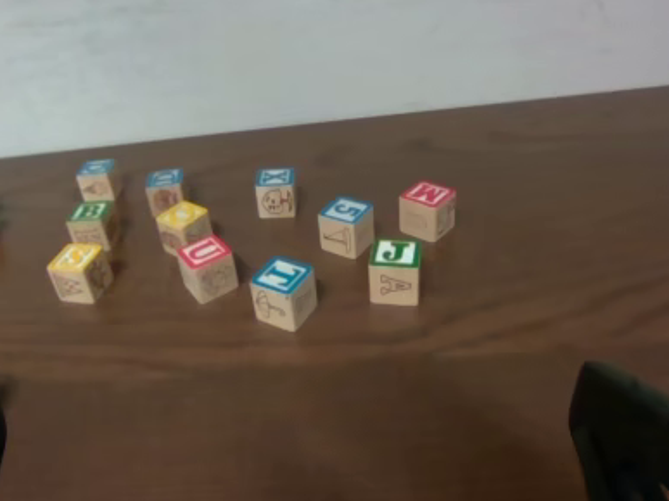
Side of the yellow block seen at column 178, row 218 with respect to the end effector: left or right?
left

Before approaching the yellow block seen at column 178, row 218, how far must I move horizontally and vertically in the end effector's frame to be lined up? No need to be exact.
left: 3 in and down: 4 in

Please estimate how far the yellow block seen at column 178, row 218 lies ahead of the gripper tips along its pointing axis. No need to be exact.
12 in

